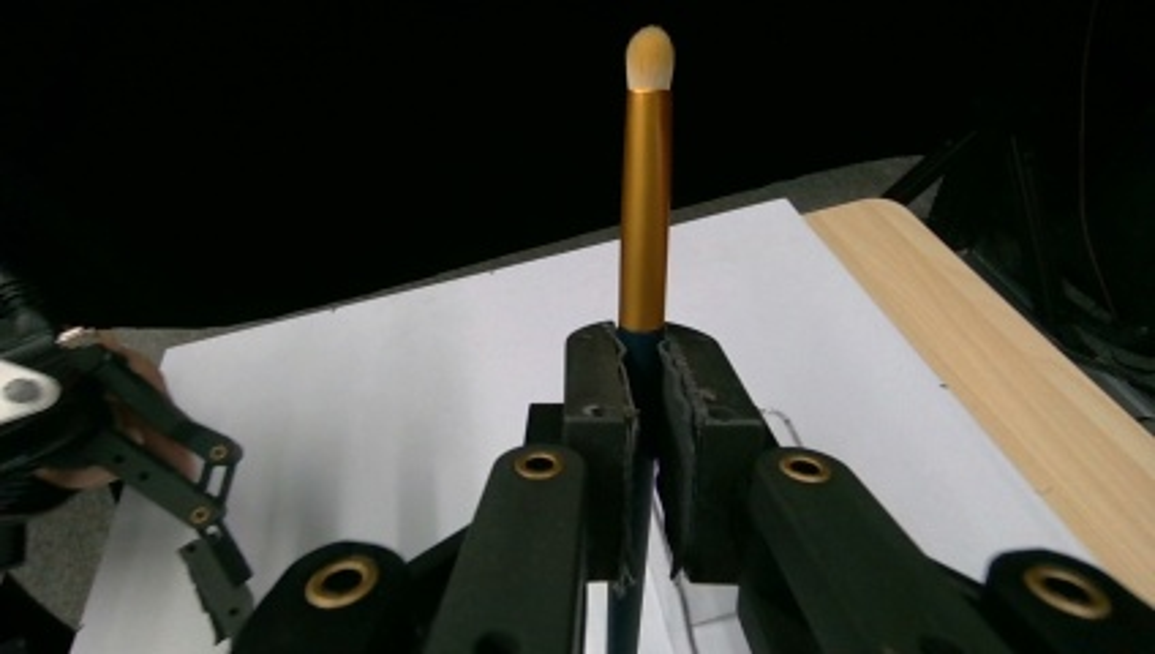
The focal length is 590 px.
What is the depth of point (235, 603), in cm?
21.2
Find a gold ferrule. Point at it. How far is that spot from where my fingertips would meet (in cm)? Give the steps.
Where the fingertips would meet: at (623, 362), depth ≈ 11.2 cm
Gold ferrule: at (646, 102), depth ≈ 8.6 cm
Forward = object depth − fingertip depth = 8.6 − 11.2 = -2.6 cm
Right of the fingertips ≈ 0.1 cm
Down from the fingertips ≈ -3.9 cm
Straight-line distance = √(forward² + right² + down²) = √((-2.6)² + 0.1² + (-3.9)²) = 4.7 cm
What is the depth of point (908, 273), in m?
0.450
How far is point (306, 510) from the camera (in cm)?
34.5
